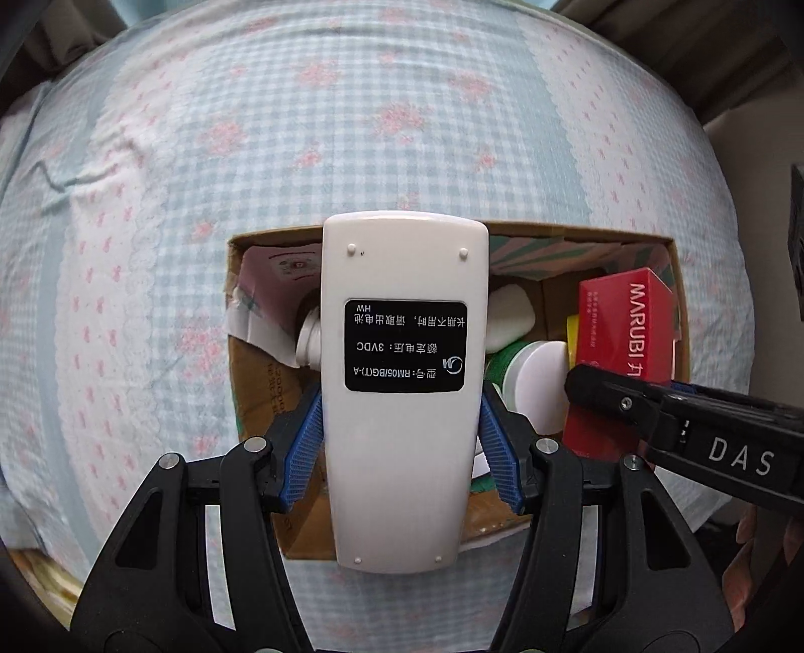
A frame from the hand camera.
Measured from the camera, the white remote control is 3.8 inches away.
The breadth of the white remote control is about 2.1 inches.
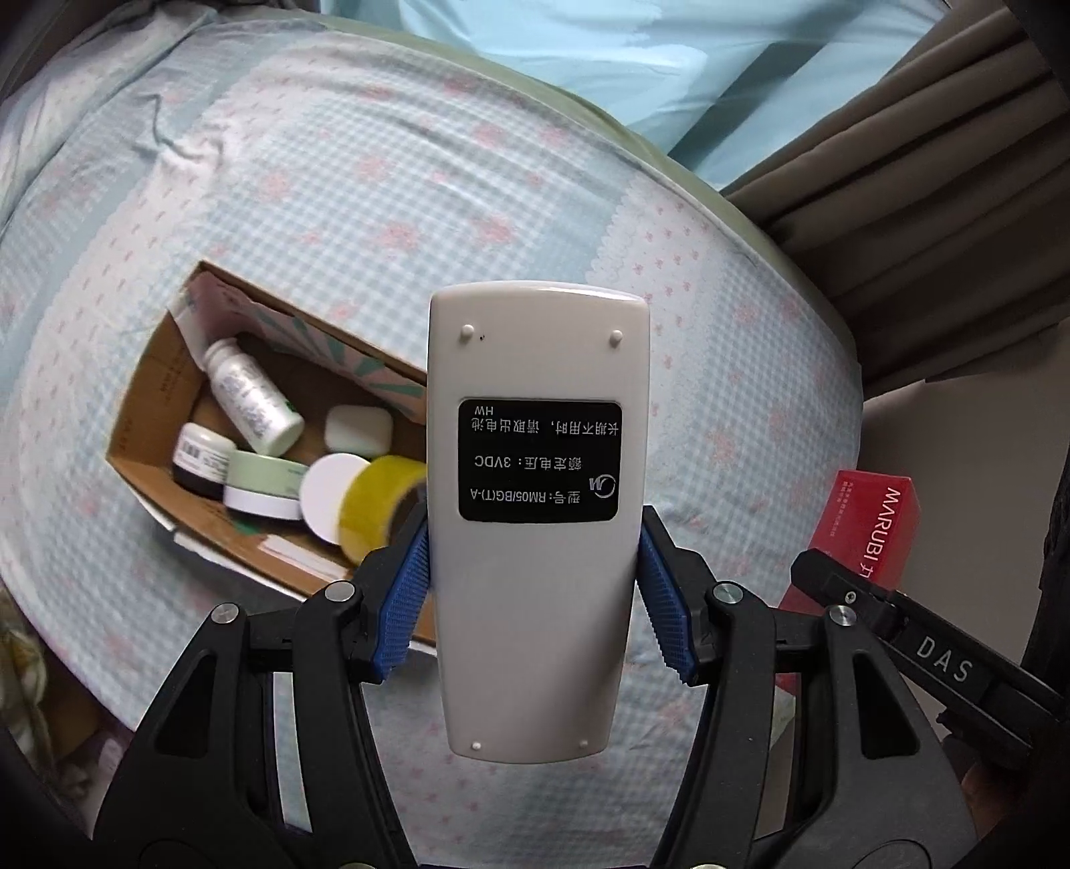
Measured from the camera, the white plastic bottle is 10.6 inches away.
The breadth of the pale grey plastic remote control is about 2.1 inches.
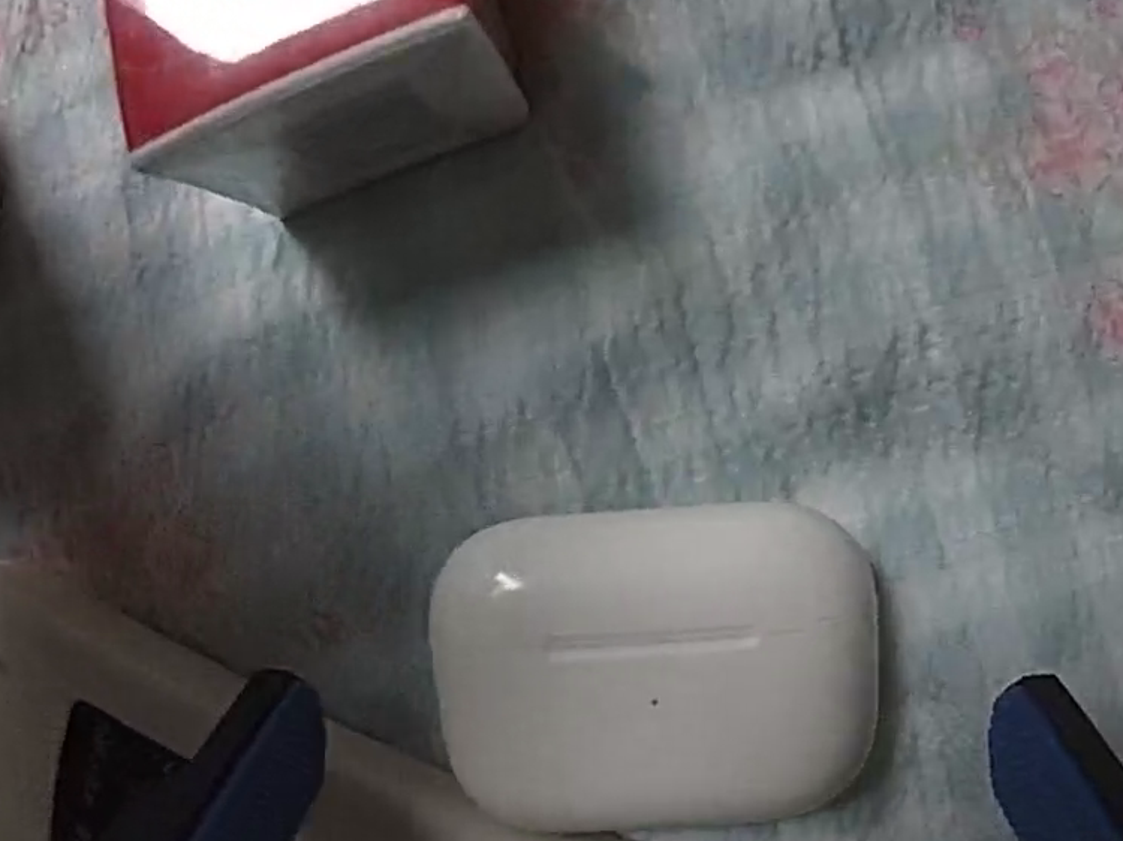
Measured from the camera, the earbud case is 4.8 inches away.
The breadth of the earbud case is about 2.5 inches.
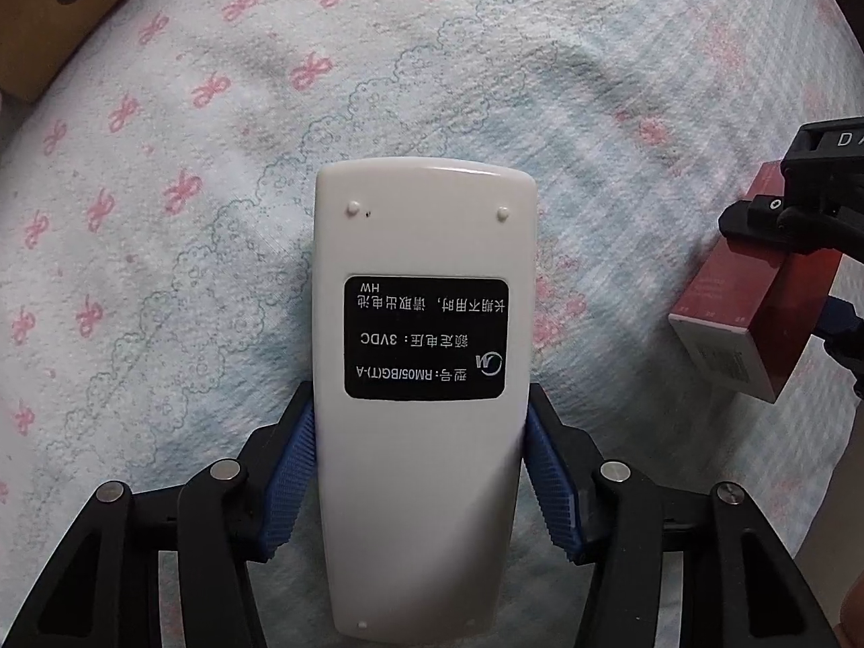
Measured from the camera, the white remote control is 4.0 inches away.
